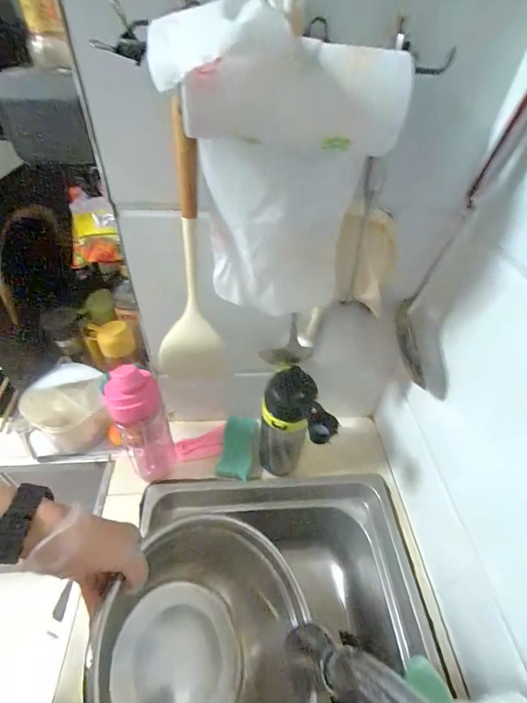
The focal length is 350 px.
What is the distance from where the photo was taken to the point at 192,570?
0.503 meters

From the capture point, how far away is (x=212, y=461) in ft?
2.196

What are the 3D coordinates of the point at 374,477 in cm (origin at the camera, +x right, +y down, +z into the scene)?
(20.4, 23.1, 66.0)

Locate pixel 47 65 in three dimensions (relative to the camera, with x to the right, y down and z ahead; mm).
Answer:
(-210, -278, 329)

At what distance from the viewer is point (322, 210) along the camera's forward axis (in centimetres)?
36.9

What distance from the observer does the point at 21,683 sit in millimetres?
743

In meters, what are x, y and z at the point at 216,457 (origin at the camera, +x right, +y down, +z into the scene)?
(-0.088, 0.197, 0.676)

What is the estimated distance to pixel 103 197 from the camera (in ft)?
1.910

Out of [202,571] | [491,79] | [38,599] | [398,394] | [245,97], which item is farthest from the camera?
[38,599]

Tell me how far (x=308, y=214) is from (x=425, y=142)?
181 millimetres

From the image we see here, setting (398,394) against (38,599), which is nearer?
(398,394)

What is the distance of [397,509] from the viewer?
24.36 inches

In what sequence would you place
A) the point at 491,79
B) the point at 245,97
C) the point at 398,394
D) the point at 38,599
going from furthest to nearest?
the point at 38,599, the point at 398,394, the point at 491,79, the point at 245,97

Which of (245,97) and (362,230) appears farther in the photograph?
(362,230)

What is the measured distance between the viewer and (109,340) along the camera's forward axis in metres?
0.657

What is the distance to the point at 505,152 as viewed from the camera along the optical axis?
32.9 cm

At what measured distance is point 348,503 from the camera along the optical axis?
64.6cm

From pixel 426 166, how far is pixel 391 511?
54.1 centimetres

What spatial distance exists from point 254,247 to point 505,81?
0.313 metres

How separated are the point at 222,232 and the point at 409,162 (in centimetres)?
24.7

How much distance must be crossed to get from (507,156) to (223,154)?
275 mm

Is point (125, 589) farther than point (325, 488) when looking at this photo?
No

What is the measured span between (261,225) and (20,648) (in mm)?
993
